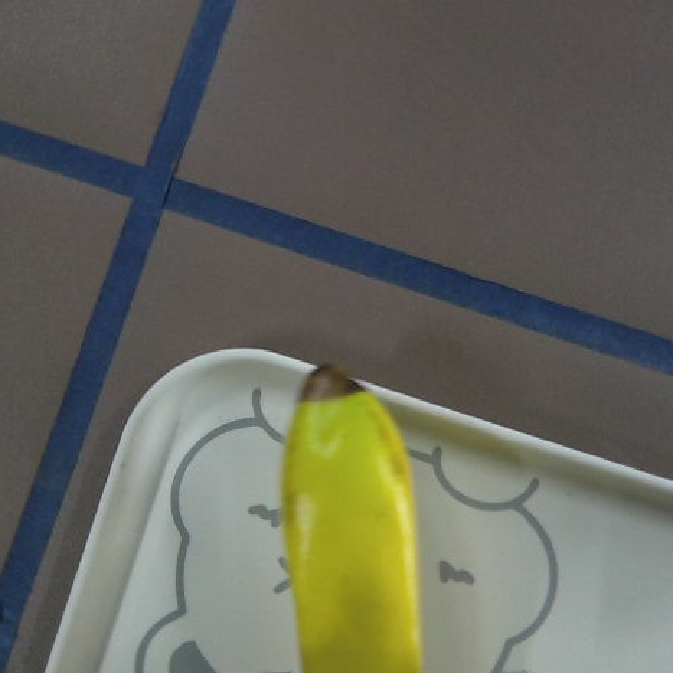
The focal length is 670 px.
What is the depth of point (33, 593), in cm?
19.4
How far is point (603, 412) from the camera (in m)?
0.195
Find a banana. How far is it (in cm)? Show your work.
Location: (348, 497)
Endpoints: (286, 535), (415, 525)
Size in pixels = sqrt((415 - 286)^2 + (535 - 525)^2) = 129 px
Physical size: about 3.1 cm
Depth = focal length * physical size / size in pixels = 670 * 3.1 / 129 = 16.1 cm
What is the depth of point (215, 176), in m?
0.200
